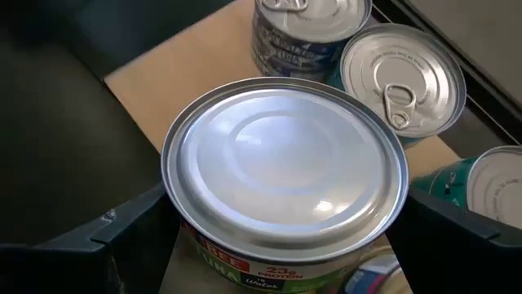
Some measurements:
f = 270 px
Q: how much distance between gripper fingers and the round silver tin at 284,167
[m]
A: 0.022 metres in a straight line.
